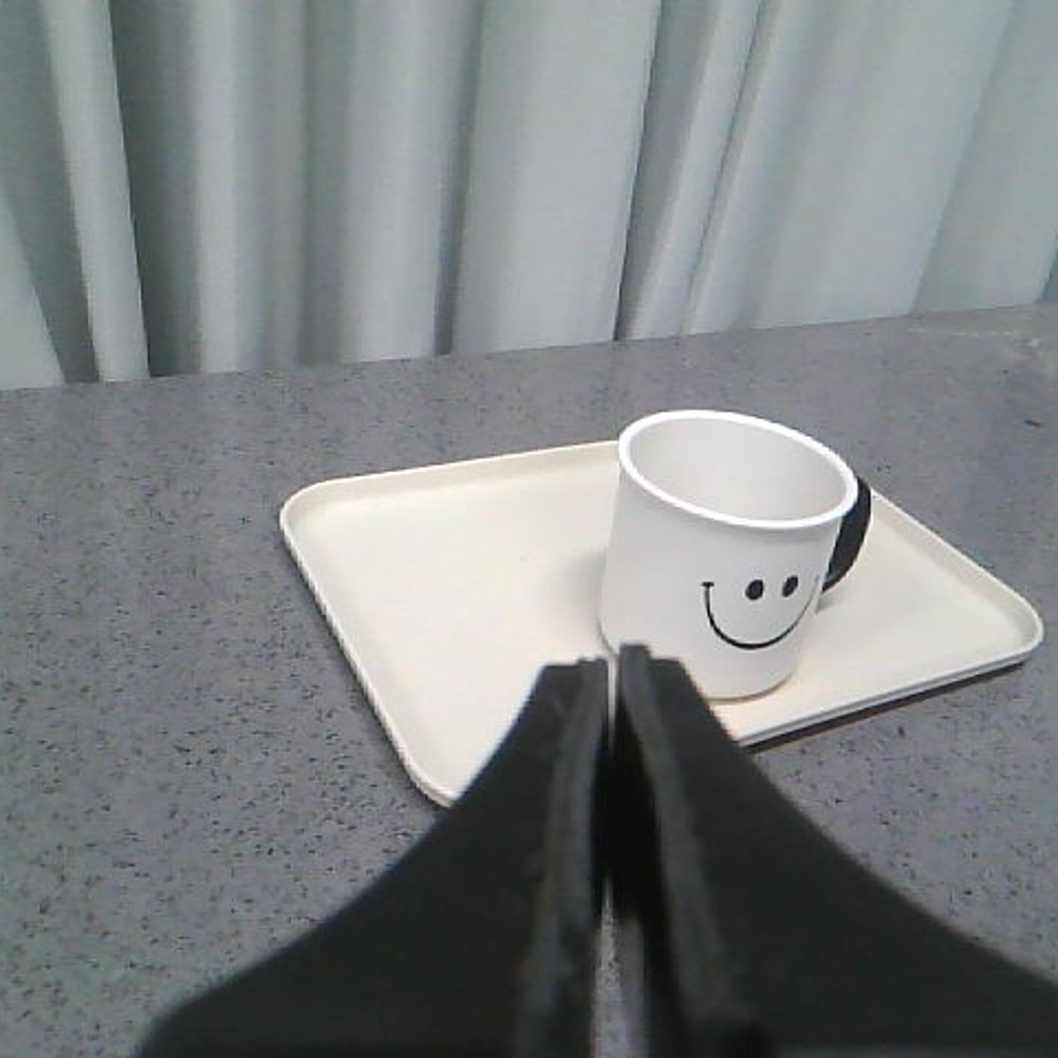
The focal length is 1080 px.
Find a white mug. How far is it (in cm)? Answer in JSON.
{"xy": [743, 596], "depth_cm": 39.3}
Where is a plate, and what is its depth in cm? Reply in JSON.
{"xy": [455, 571], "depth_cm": 47.4}
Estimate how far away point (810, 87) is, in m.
0.745
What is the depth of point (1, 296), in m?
0.544
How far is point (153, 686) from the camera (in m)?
0.388
